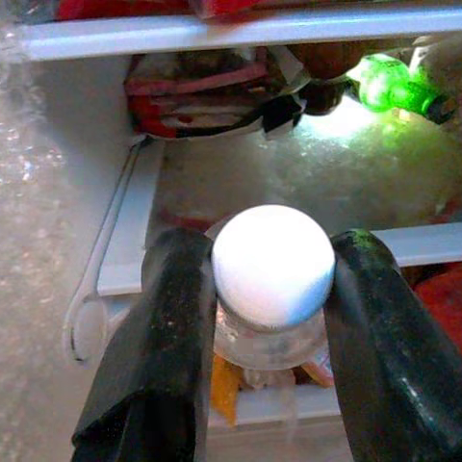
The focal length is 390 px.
Prompt: If a plate must go to the left of both the white cap at (272, 254) and the bottle at (384, 84) in the image, which one must it go beside, the white cap at (272, 254) or the bottle at (384, 84)?
Response: The white cap

Prompt: Turn the image a quarter turn counterclockwise. Which of the bottle at (384, 84) or the white cap at (272, 254) would then be further right?
Response: The white cap

Prompt: If only the right half of the picture were blacked out, would the bottle at (384, 84) be mostly blacked out too?
Response: Yes

Prompt: If the screen darkens row by row starting at the top, which of the bottle at (384, 84) or the white cap at (272, 254) goes dark first?
Response: The bottle

